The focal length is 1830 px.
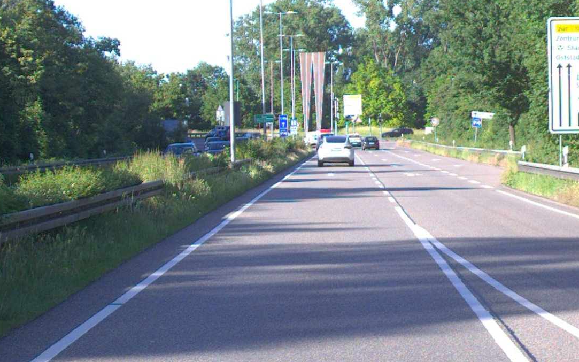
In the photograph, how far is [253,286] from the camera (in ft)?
63.9

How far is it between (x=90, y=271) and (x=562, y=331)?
7262 millimetres

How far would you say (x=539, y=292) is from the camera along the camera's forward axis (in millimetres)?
18952

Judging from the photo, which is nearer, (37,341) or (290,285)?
(37,341)

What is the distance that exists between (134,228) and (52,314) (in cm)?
1050

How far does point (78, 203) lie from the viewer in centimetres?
2407

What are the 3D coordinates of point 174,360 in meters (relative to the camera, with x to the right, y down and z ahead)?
(-0.82, 1.27, 13.10)

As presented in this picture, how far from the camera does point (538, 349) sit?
13961mm

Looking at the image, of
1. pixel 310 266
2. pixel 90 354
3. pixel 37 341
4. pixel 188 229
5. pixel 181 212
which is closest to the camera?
pixel 90 354

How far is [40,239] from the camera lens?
19.2 meters

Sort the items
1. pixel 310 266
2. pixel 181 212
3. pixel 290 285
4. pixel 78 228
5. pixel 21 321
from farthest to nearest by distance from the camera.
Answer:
1. pixel 181 212
2. pixel 78 228
3. pixel 310 266
4. pixel 290 285
5. pixel 21 321

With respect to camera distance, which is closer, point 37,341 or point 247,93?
point 37,341

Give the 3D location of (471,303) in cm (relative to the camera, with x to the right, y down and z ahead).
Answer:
(177, 118, 1770)

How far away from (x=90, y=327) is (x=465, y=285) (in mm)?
5802

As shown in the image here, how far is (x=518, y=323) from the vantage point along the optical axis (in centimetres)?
1588

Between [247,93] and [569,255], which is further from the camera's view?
[247,93]

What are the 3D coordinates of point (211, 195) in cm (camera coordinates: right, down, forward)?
(-165, 30, 3880)

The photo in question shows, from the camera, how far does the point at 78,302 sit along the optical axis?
17.7m

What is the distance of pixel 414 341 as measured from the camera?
47.2 feet

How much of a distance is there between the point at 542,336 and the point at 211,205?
22737 mm

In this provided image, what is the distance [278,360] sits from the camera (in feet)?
43.4

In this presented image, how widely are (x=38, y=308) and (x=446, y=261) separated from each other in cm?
868

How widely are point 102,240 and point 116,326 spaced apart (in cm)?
759
